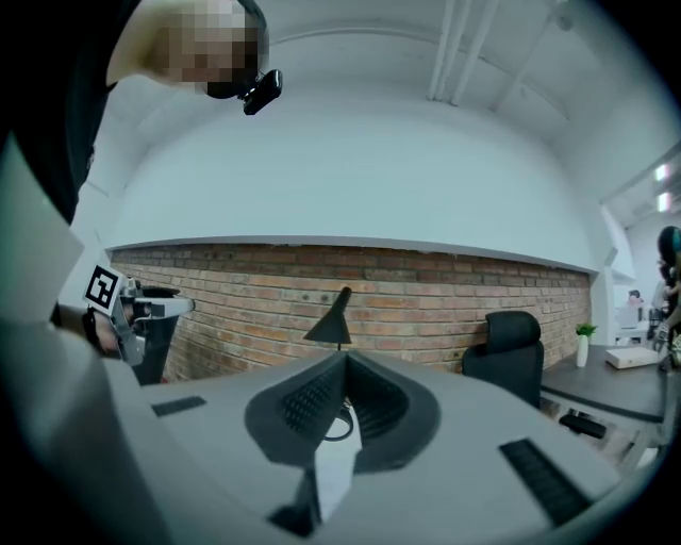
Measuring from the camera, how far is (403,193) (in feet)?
2.093

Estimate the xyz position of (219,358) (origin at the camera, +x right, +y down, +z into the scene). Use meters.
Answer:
(-0.643, 0.449, 0.644)

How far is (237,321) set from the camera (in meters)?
0.685

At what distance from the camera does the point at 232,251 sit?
2.525ft

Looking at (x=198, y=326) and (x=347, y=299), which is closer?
(x=347, y=299)

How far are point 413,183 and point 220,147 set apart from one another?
4.198 ft

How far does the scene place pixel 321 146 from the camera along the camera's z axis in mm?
723

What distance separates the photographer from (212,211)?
66.9 cm

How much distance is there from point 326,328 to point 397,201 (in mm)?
564

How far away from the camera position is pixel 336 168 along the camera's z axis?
0.681m

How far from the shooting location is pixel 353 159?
2.271ft

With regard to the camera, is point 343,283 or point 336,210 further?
point 343,283

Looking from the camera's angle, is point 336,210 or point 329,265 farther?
point 329,265

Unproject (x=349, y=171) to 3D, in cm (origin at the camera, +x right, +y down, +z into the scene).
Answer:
(2.2, -45.7, 67.4)

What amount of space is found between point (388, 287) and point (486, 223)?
0.570 m

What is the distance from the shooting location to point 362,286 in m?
0.699

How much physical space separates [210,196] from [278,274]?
0.613m
